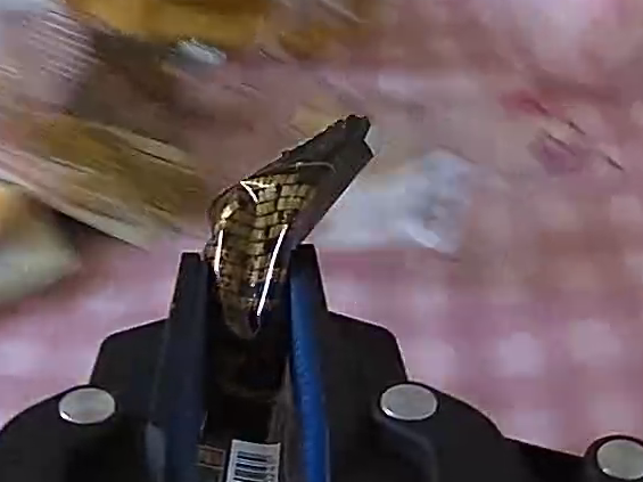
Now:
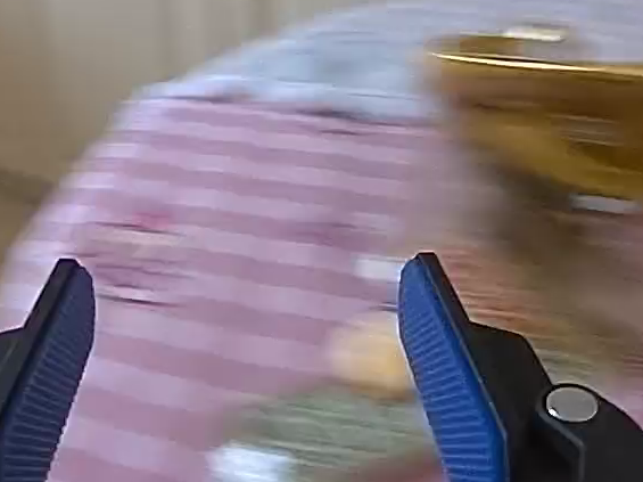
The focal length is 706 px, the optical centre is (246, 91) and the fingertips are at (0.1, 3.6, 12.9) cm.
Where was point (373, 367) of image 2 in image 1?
out of view
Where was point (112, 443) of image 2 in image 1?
out of view
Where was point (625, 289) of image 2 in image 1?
[199, 133]
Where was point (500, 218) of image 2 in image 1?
[83, 82]
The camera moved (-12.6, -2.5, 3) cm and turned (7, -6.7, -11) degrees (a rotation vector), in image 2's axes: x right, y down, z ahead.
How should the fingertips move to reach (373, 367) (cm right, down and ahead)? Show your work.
Same point in image 1: out of view, so can't triangulate
Estimated depth ≈ 20.7 cm
Right of the camera ≈ 4.0 cm
Down from the camera ≈ 8.7 cm
Offset = (right, down, depth) - fingertips = (4.0, 8.7, 20.7) - (0.1, 3.6, 12.9) = (3.9, 5.1, 7.8) cm
Would closing now pinch that exact spot? no
